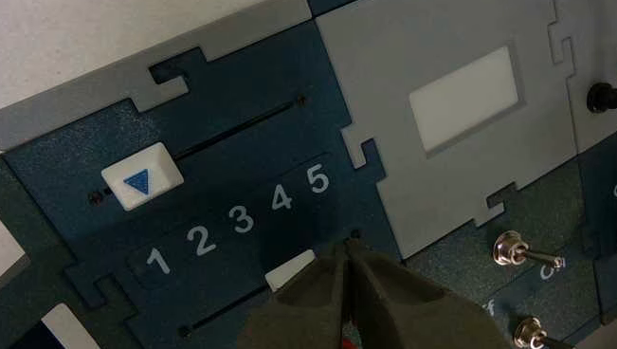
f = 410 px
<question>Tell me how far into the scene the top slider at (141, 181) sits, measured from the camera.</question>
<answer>112 millimeters.</answer>
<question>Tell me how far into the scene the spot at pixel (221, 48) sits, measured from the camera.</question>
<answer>126 millimeters.</answer>
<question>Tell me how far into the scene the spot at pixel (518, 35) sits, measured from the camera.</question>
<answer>161 millimeters.</answer>
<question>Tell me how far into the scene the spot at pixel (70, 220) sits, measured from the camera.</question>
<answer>122 millimeters.</answer>
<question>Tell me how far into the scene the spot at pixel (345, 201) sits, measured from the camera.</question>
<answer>151 millimeters.</answer>
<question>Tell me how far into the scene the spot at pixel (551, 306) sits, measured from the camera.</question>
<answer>203 millimeters.</answer>
